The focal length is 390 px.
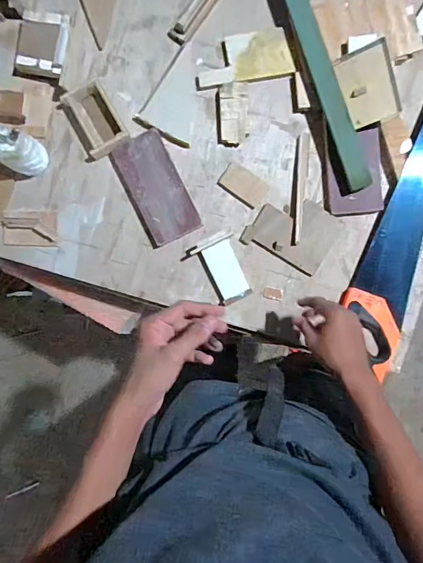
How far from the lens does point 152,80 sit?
2.353ft

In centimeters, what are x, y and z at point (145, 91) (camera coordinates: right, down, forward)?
(-11.9, -34.5, 71.6)

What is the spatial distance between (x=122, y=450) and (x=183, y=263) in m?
0.39

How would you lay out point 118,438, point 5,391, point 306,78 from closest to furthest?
1. point 118,438
2. point 306,78
3. point 5,391

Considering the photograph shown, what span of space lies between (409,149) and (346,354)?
1.298 ft

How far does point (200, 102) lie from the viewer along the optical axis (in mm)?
718

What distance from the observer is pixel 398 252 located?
679 millimetres

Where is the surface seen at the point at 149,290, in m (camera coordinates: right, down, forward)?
(-0.114, 0.017, 0.729)

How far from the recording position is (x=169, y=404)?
0.52m

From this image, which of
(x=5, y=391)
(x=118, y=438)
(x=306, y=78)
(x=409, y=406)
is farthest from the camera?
(x=5, y=391)

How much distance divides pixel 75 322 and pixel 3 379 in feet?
1.13

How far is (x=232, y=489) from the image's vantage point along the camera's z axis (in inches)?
13.34

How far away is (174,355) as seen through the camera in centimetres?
41.2

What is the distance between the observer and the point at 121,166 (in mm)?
715

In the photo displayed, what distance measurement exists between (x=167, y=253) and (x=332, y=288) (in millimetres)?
309

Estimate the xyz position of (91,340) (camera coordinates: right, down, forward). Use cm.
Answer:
(-47.7, 23.5, 155.5)

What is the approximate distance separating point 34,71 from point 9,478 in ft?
4.98

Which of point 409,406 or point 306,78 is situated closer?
point 306,78

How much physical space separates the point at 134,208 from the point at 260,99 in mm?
301

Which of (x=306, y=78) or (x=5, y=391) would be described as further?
(x=5, y=391)

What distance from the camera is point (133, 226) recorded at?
724mm

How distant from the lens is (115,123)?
71.2cm
